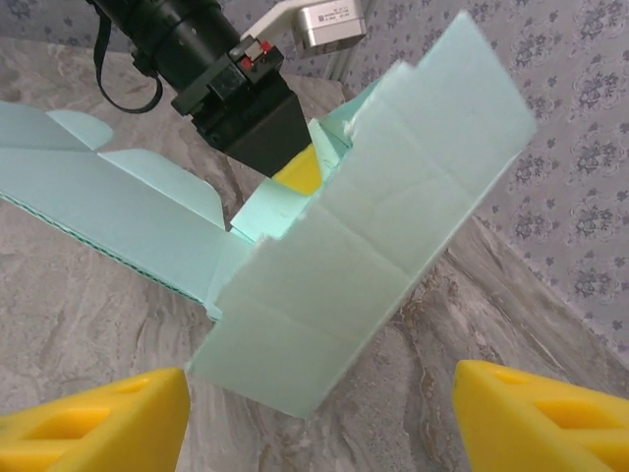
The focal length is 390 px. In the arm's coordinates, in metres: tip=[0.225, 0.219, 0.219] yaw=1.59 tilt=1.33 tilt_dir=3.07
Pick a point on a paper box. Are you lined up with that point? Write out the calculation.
Paper box: pixel (378, 246)
Spot straight below the gripper: (312, 392)
Error right in the picture ≈ 0.004 m
Error up in the picture ≈ 0.019 m
Picture right, in the arm's axes = (cos(yaw), sin(yaw)) = (cos(1.59), sin(1.59)) = (-0.019, 1.000)
Picture up, in the arm's axes = (-sin(yaw), cos(yaw)) = (-1.000, -0.019)
Move = error right × picture right + error up × picture up = 0.004 × (-0.019, 1.000) + 0.019 × (-1.000, -0.019) = (-0.019, 0.004) m
Goal = tip + move = (0.225, 0.219) + (-0.019, 0.004) = (0.206, 0.223) m
Distance to move = √((-0.019)² + 0.004²) = 0.019 m
Lined up (within 0.02 m)? 0.019 < 0.02, so yes
